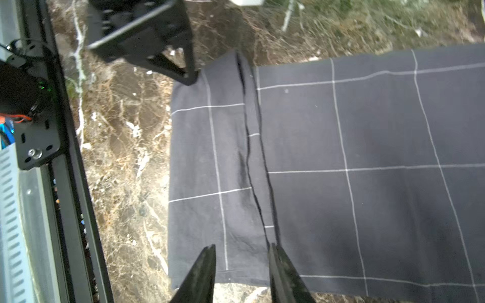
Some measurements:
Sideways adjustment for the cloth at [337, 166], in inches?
4 inches to the right.
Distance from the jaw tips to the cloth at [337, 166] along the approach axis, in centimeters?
Roughly 10 centimeters.
